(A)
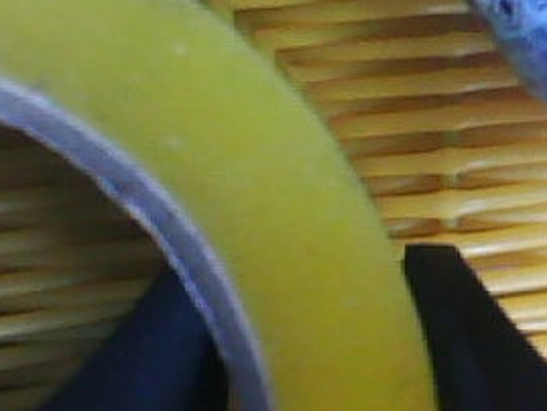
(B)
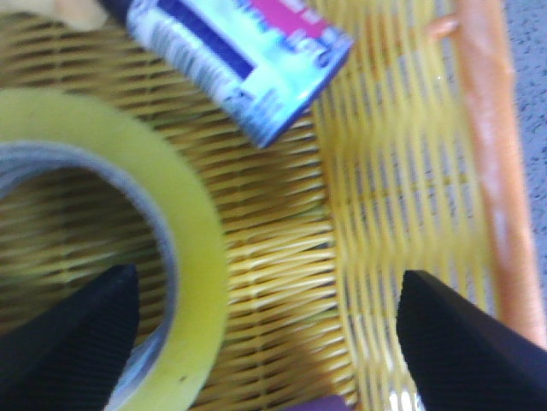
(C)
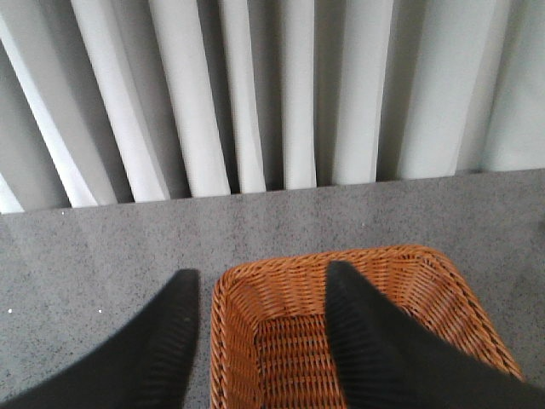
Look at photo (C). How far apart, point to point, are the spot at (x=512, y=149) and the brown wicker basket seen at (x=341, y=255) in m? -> roughly 0.379 metres
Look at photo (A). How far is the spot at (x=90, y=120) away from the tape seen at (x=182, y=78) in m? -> roughly 0.009 metres
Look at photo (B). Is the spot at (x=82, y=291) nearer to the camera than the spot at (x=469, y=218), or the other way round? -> Pretty sure it's the spot at (x=82, y=291).
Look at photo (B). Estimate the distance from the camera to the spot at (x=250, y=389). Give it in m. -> 0.169 metres or so.
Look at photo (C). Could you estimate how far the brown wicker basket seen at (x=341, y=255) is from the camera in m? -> I'd say 0.448 metres.
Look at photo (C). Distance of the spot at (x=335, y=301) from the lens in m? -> 0.104 metres or so.
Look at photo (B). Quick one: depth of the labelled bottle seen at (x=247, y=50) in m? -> Roughly 0.128 metres.
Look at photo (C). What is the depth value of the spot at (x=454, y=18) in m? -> It's 0.511 metres away.
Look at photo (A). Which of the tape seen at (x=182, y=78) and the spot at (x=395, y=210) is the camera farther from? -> Probably the spot at (x=395, y=210).
